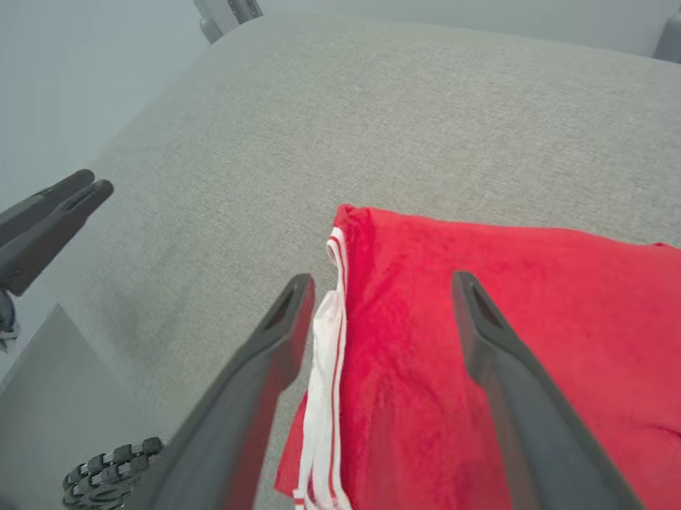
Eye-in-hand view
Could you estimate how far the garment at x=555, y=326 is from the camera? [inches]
Somewhere near 7.7 in.

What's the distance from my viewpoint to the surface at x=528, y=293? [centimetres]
Estimated at 21.1 cm.

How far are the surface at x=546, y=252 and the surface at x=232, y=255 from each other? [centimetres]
About 25.4 cm, straight-line.

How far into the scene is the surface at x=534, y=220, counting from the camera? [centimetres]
Depth: 24.1 cm.

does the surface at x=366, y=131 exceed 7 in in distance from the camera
yes

